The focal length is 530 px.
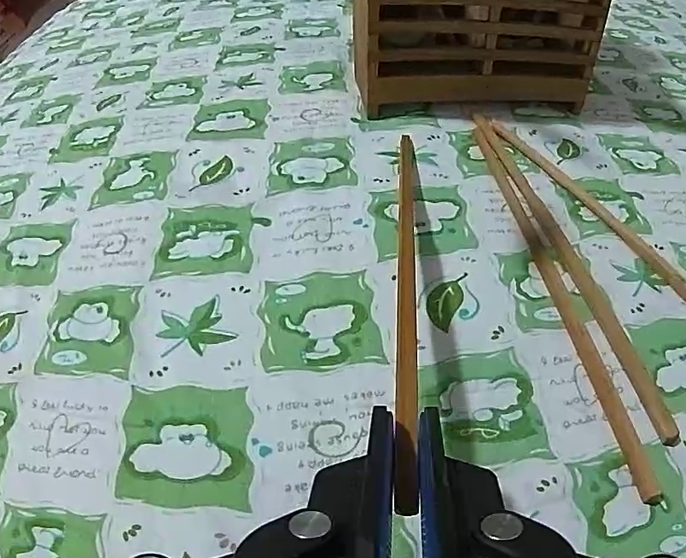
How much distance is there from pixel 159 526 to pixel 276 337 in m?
0.078

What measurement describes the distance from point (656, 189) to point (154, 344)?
255 millimetres

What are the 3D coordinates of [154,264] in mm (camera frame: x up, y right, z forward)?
(6, -79, 211)

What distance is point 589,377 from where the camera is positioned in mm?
170

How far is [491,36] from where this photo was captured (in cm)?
25.9

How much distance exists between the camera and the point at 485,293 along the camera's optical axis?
198 mm

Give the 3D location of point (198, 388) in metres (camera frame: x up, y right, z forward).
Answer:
(-0.037, -0.050, 0.171)

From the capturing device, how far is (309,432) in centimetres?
16.0

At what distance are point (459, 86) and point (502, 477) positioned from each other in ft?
0.713

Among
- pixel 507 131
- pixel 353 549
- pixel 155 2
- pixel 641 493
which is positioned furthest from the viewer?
pixel 155 2

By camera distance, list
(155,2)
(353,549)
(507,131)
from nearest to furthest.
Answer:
(353,549) < (507,131) < (155,2)

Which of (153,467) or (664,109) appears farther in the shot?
(664,109)

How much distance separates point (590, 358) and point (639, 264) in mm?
66

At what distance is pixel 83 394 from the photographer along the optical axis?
0.168 metres

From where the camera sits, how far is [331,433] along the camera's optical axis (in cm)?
15.9

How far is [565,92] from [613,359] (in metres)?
0.189

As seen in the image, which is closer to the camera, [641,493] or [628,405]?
[641,493]

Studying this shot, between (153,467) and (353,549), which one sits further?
(153,467)

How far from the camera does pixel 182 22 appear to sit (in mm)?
412

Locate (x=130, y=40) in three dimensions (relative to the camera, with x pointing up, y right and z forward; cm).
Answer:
(20.4, -18.8, 39.5)

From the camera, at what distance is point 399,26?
25.0 centimetres

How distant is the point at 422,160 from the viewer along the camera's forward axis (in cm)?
25.7

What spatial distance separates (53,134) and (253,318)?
0.706ft
